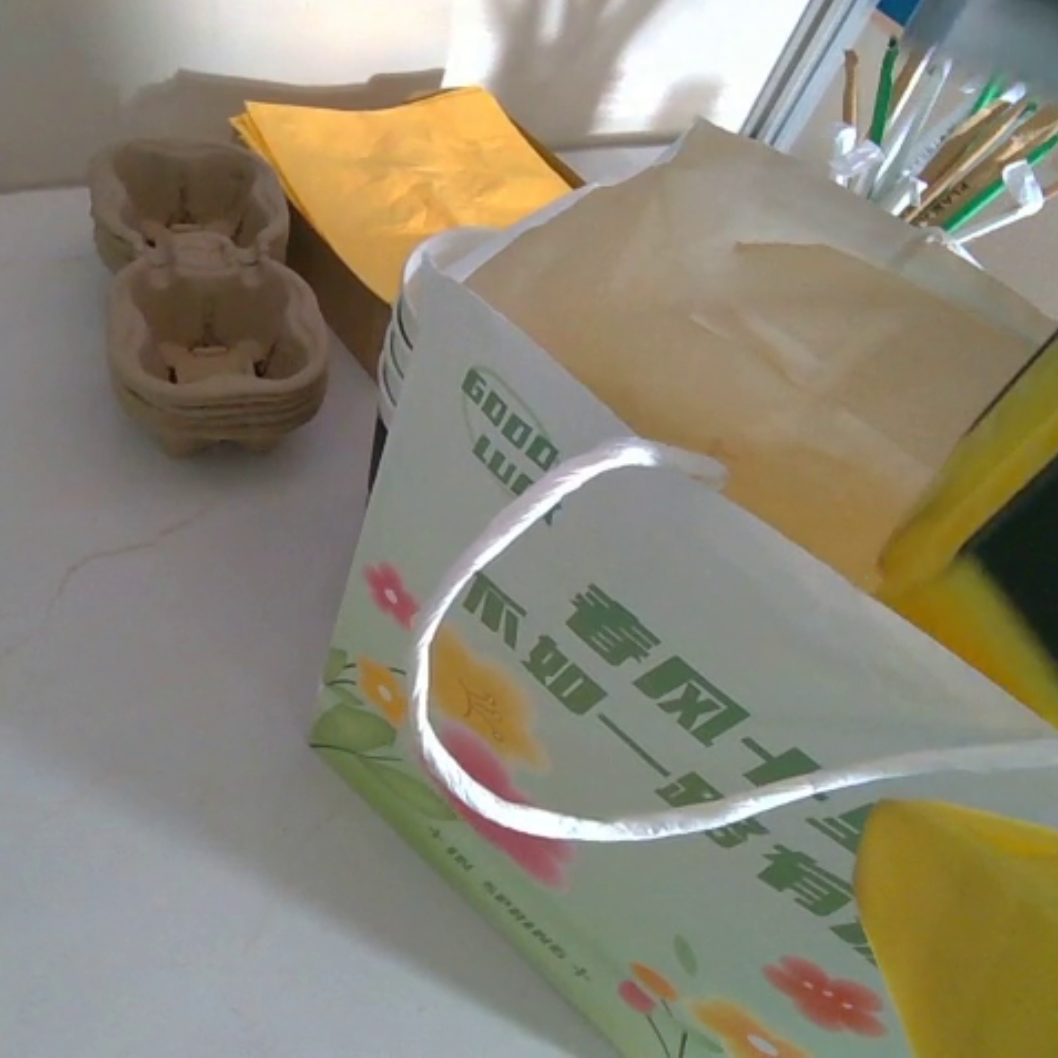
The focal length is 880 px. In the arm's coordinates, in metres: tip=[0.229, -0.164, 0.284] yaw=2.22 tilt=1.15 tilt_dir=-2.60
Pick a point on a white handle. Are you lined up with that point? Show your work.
White handle: at (582, 471)
Going straight down, the gripper lands: below the image
Error right in the image ≈ 0.023 m
Error up in the image ≈ 0.052 m
Image right, in the arm's axes = (cos(yaw), sin(yaw)) = (cos(2.22), sin(2.22)) = (-0.605, 0.797)
Image up, in the arm's axes = (-sin(yaw), cos(yaw)) = (-0.797, -0.605)
Move = error right * image right + error up * image up = 0.023 * (-0.605, 0.797) + 0.052 * (-0.797, -0.605) = (-0.055, -0.013) m
Goal = tip + move = (0.229, -0.164) + (-0.055, -0.013) = (0.174, -0.177) m
Distance to move = sqrt((-0.055)^2 + (-0.013)^2) = 0.057 m
Lined up (within 0.02 m)? 0.057 >= 0.02, so no
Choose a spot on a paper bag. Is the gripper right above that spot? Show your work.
Paper bag: at (648, 659)
Going straight down, the gripper lands: below the image
Error right in the image ≈ 0.065 m
Error up in the image ≈ 0.065 m
Image right, in the arm's axes = (cos(yaw), sin(yaw)) = (cos(2.22), sin(2.22)) = (-0.605, 0.797)
Image up, in the arm's axes = (-sin(yaw), cos(yaw)) = (-0.797, -0.605)
Move = error right * image right + error up * image up = 0.065 * (-0.605, 0.797) + 0.065 * (-0.797, -0.605) = (-0.091, 0.012) m
Goal = tip + move = (0.229, -0.164) + (-0.091, 0.012) = (0.138, -0.152) m
Distance to move = sqrt((-0.091)^2 + 0.012^2) = 0.092 m
Lined up (within 0.02 m)? 0.092 >= 0.02, so no
